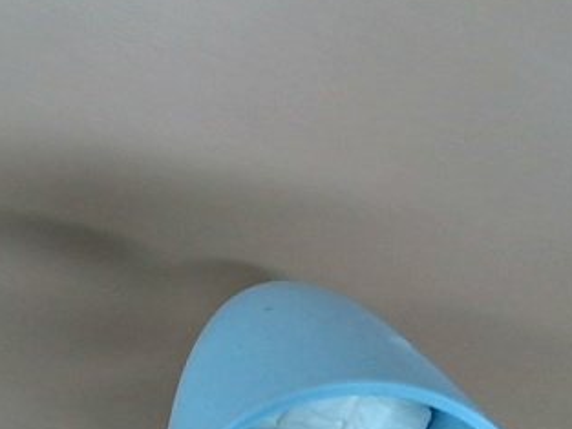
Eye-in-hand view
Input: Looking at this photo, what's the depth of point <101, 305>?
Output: 0.273 m.
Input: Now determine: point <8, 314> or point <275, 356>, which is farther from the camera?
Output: Point <8, 314>.
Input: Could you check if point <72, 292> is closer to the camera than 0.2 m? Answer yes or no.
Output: No.
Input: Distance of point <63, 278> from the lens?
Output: 0.267 m.
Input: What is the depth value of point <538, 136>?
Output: 0.298 m.
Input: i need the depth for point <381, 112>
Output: 0.281 m.
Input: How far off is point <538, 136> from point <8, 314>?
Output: 0.223 m.
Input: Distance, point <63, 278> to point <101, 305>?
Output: 0.019 m.
